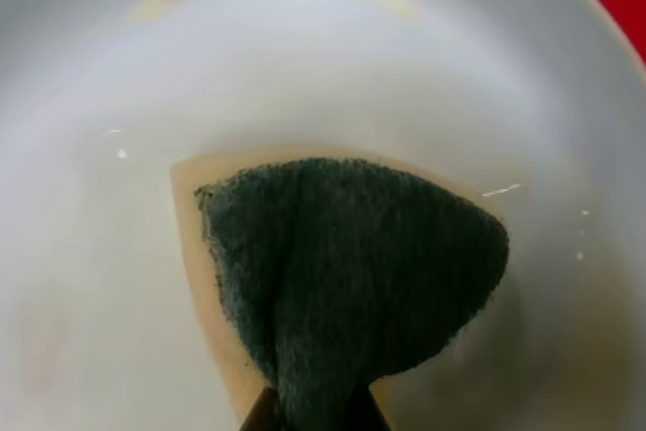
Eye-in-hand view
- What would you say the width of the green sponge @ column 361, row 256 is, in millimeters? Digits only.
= 46
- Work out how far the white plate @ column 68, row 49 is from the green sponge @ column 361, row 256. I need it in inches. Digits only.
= 2.8
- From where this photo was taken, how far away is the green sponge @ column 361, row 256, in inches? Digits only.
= 4.1
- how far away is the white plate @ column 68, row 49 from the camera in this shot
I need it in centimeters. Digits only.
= 11.0
